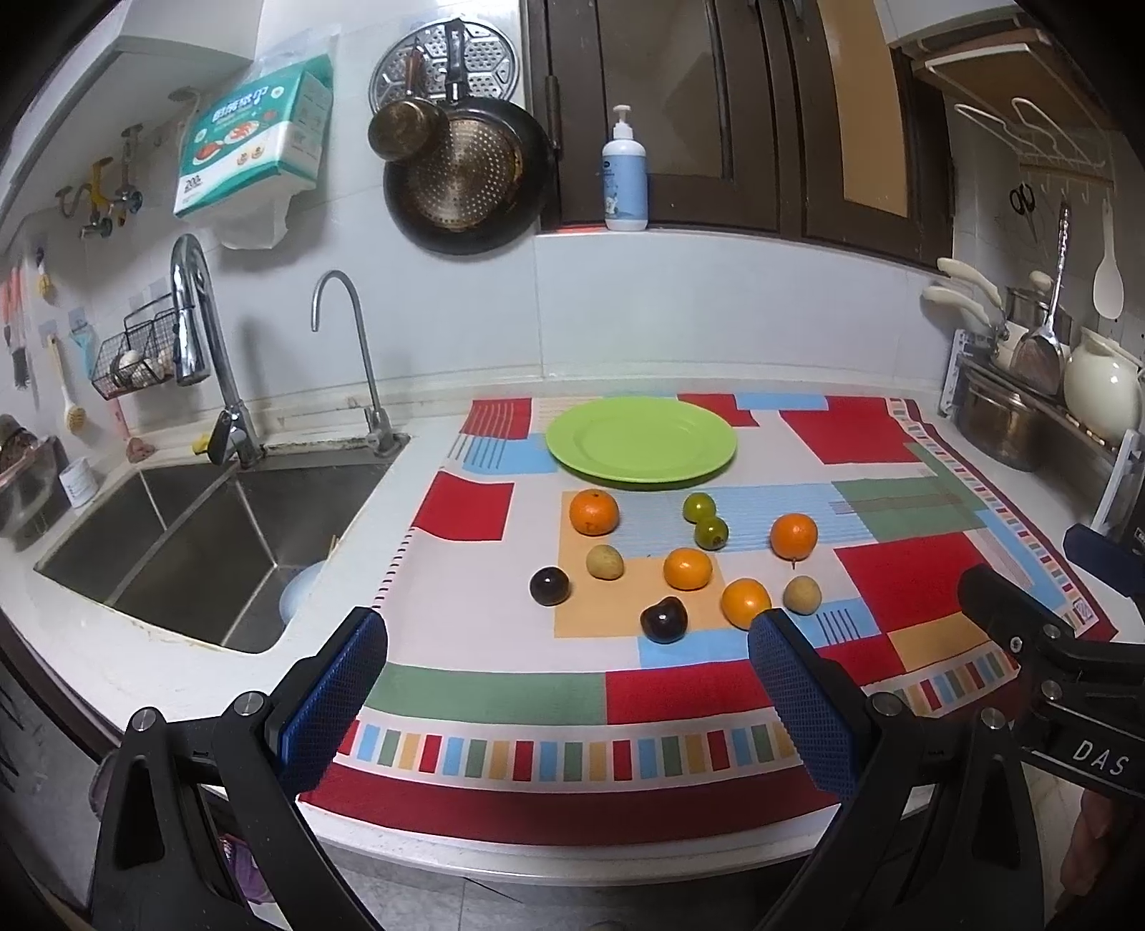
Q1. Which is nearer to the camera, would you say: the orange located at 594,515 or the dark fruit located at 662,621?
A1. It looks like the dark fruit is nearer.

Q2. is the orange located at 594,515 thinner than 2 cm across
Write 1 for yes and 0 for no.
A2. 0

